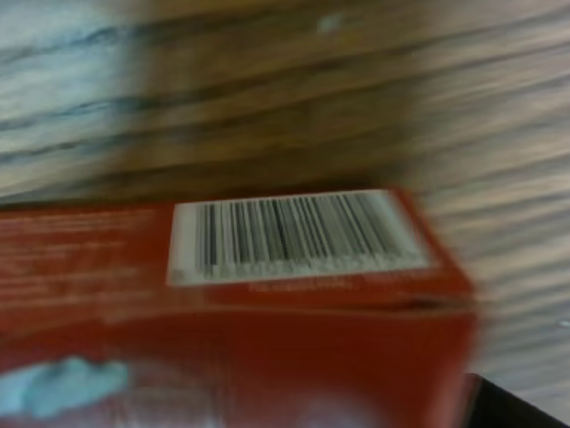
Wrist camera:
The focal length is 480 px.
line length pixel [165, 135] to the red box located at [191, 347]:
3 centimetres
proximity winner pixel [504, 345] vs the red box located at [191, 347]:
the red box located at [191, 347]
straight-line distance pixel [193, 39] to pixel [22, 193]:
4 centimetres
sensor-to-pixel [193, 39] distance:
7 centimetres
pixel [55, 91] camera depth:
7 centimetres
